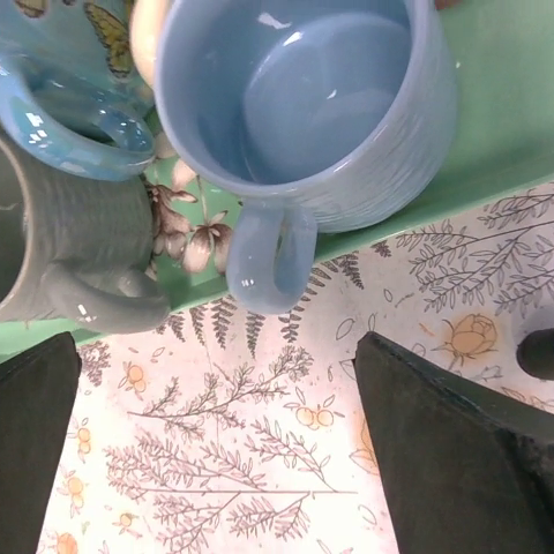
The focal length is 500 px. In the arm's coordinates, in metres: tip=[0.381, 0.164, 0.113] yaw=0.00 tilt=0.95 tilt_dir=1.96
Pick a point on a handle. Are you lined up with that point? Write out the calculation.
Handle: pixel (269, 266)
Spot straight below the gripper: (321, 314)
Offset right in the image ≈ 0.004 m
Offset up in the image ≈ 0.023 m
Image right, in the arm's axes = (cos(yaw), sin(yaw)) = (cos(0.00), sin(0.00)) = (1.000, 0.000)
Image up, in the arm's axes = (-sin(yaw), cos(yaw)) = (0.000, 1.000)
Move = offset right · image right + offset up · image up = 0.004 · (1.000, 0.000) + 0.023 · (0.000, 1.000) = (0.004, 0.023) m
Goal = tip + move = (0.381, 0.164) + (0.004, 0.023) = (0.385, 0.187) m
Length of the move = √(0.004² + 0.023²) = 0.023 m
Lined up (within 0.02 m)? 0.023 ≥ 0.02, so no
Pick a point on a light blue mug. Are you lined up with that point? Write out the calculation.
Light blue mug: pixel (306, 89)
Spot straight below the gripper: (321, 314)
Offset right in the image ≈ -0.001 m
Offset up in the image ≈ 0.104 m
Image right, in the arm's axes = (cos(yaw), sin(yaw)) = (cos(0.00), sin(0.00)) = (1.000, 0.000)
Image up, in the arm's axes = (-sin(yaw), cos(yaw)) = (0.000, 1.000)
Move = offset right · image right + offset up · image up = -0.001 · (1.000, 0.000) + 0.104 · (0.000, 1.000) = (-0.001, 0.104) m
Goal = tip + move = (0.381, 0.164) + (-0.001, 0.104) = (0.380, 0.268) m
Length of the move = √((-0.001)² + 0.104²) = 0.104 m
Lined up (within 0.02 m)? 0.104 ≥ 0.02, so no
